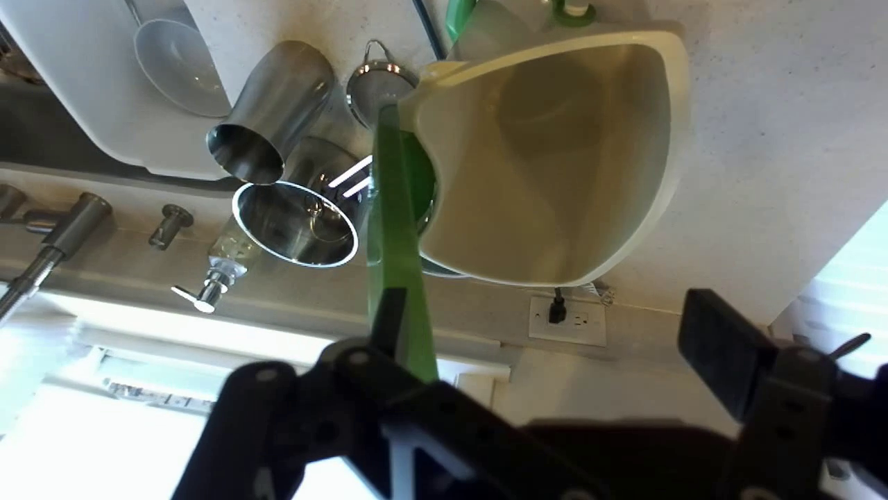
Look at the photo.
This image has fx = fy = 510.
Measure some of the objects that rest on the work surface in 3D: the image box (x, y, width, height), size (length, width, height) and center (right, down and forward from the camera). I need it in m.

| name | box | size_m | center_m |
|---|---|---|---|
| stainless steel cup | [207, 40, 128, 145] | [0.080, 0.078, 0.156] | [-0.185, -0.157, 0.567] |

